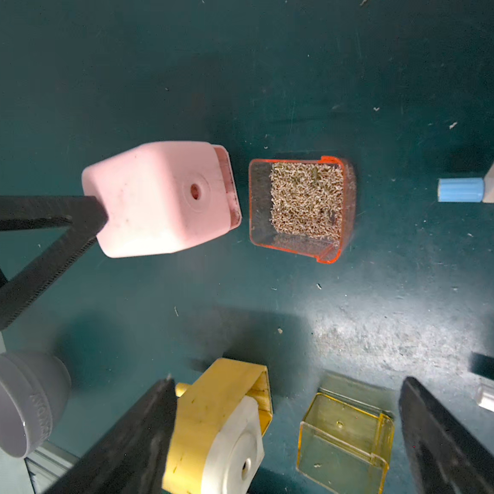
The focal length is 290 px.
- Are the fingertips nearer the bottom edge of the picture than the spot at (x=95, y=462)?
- No.
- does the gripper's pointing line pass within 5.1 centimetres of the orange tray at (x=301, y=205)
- Yes.
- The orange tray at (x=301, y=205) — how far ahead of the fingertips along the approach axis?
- 11.3 centimetres.
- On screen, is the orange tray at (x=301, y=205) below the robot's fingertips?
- No.
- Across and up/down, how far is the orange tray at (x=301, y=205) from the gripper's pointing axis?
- Right: 1.6 centimetres / up: 2.2 centimetres.
